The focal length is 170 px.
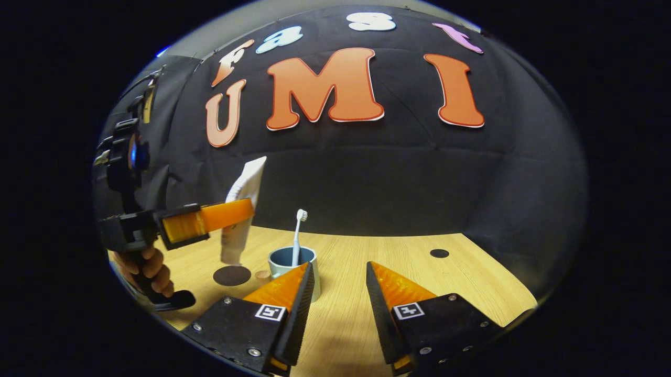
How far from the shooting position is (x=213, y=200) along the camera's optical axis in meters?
0.694

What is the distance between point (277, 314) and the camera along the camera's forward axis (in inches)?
2.38

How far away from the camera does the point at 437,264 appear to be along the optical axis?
325mm

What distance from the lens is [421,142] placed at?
15.95 inches

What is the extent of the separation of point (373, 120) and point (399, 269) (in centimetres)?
44.1

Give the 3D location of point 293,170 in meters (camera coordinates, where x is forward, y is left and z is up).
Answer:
(0.532, 0.141, 0.083)

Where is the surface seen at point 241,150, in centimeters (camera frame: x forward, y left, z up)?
(55.1, 36.7, 18.6)

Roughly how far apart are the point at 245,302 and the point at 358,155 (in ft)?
1.505

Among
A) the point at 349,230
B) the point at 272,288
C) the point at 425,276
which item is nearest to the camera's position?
the point at 272,288

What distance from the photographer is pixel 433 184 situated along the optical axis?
43.9 cm

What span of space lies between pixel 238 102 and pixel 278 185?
1.384ft

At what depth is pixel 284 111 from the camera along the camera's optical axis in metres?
0.463

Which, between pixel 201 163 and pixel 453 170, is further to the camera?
pixel 201 163

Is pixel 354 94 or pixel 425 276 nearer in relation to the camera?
pixel 425 276

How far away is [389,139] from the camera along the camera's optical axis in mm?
426

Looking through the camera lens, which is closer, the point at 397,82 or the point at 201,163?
the point at 397,82

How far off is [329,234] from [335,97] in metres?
0.514

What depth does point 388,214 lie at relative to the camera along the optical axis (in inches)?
20.09

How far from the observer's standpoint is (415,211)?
48.4cm

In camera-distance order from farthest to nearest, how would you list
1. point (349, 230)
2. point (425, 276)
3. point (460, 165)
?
point (349, 230)
point (460, 165)
point (425, 276)

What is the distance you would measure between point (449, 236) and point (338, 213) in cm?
40.1

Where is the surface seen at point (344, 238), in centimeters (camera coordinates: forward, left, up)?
(55.3, -2.6, -17.8)

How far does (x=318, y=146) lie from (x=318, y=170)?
0.278 ft
